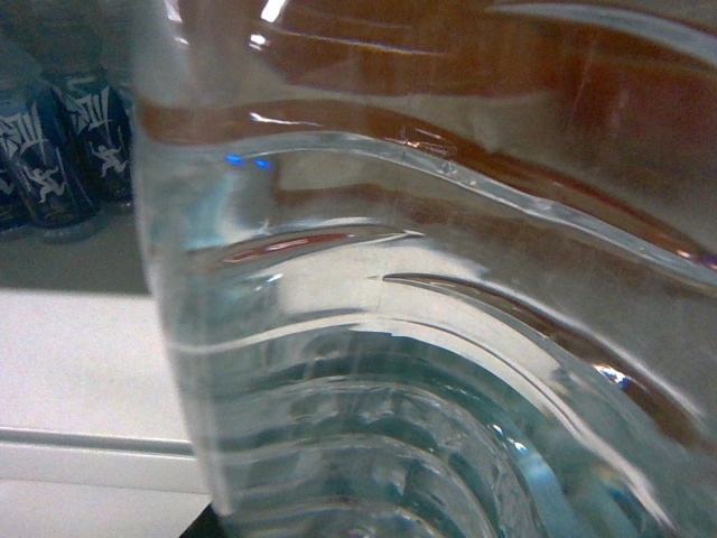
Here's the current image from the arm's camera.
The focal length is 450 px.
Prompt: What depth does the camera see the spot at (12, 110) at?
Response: 0.378m

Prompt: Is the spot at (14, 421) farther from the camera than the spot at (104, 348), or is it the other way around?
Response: The spot at (104, 348)

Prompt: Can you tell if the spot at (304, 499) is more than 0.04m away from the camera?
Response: Yes

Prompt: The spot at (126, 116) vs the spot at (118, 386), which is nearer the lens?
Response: The spot at (118, 386)

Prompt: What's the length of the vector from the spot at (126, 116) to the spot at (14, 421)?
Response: 0.298m

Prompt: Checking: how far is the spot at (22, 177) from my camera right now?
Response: 0.409m

